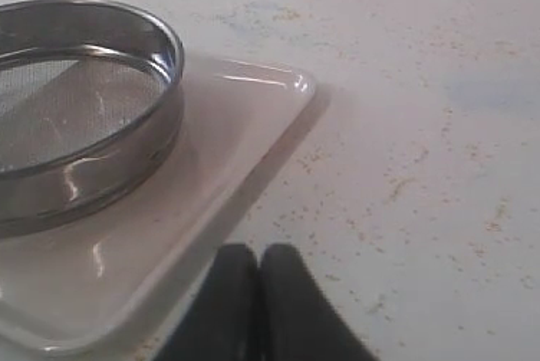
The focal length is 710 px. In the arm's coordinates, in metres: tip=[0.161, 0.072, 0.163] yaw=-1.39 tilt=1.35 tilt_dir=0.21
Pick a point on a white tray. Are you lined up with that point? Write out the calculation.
White tray: pixel (144, 242)
Going straight down, the gripper lands: below the image
Error right in the image ≈ -0.068 m
Error up in the image ≈ 0.195 m
Image right, in the arm's axes = (cos(yaw), sin(yaw)) = (cos(-1.39), sin(-1.39)) = (0.180, -0.984)
Image up, in the arm's axes = (-sin(yaw), cos(yaw)) = (0.984, 0.180)
Move = error right × image right + error up × image up = -0.068 × (0.180, -0.984) + 0.195 × (0.984, 0.180) = (0.180, 0.102) m
Target = tip + move = (0.161, 0.072) + (0.180, 0.102) = (0.341, 0.174) m
Length of the move = √(0.180² + 0.102²) = 0.207 m
Lined up (within 0.02 m)? 0.207 ≥ 0.02, so no
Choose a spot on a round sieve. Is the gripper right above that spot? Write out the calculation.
Round sieve: pixel (13, 112)
Going straight down, the gripper lands: below the image
Error right in the image ≈ -0.176 m
Error up in the image ≈ 0.334 m
Image right, in the arm's axes = (cos(yaw), sin(yaw)) = (cos(-1.39), sin(-1.39)) = (0.180, -0.984)
Image up, in the arm's axes = (-sin(yaw), cos(yaw)) = (0.984, 0.180)
Move = error right × image right + error up × image up = -0.176 × (0.180, -0.984) + 0.334 × (0.984, 0.180) = (0.297, 0.233) m
Target = tip + move = (0.161, 0.072) + (0.297, 0.233) = (0.458, 0.305) m
Length of the move = √(0.297² + 0.233²) = 0.377 m
Lined up (within 0.02 m)? 0.377 ≥ 0.02, so no
